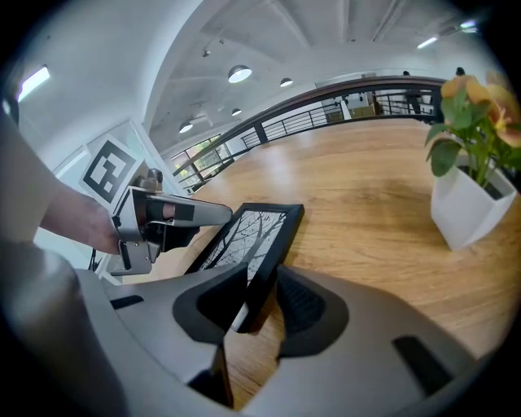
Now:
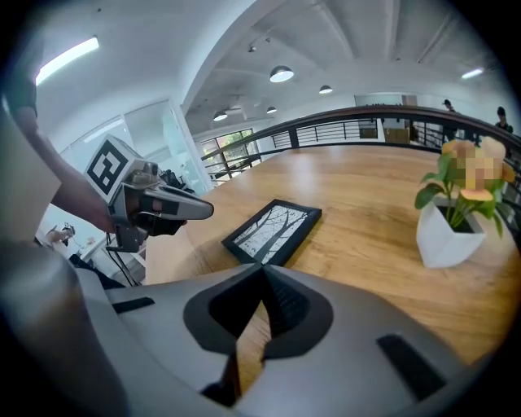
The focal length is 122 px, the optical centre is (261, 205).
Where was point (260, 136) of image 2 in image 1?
[227, 137]
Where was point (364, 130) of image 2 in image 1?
[330, 115]
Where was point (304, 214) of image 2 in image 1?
[281, 216]
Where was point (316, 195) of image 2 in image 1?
[293, 187]
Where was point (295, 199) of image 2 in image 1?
[270, 197]
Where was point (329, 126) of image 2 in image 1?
[295, 118]
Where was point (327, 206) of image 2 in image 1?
[309, 198]
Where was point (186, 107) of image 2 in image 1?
[147, 124]
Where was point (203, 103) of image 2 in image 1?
[165, 117]
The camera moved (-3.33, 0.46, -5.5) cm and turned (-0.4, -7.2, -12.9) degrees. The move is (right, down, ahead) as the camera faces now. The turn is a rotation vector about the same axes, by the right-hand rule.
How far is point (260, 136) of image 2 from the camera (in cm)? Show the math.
Same point in image 1: (227, 137)
Lens distortion: too large to triangulate
Depth ≈ 115.0 cm
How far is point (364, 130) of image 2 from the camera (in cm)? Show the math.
Same point in image 1: (330, 115)
Lens distortion: too large to triangulate
Depth ≈ 345.6 cm
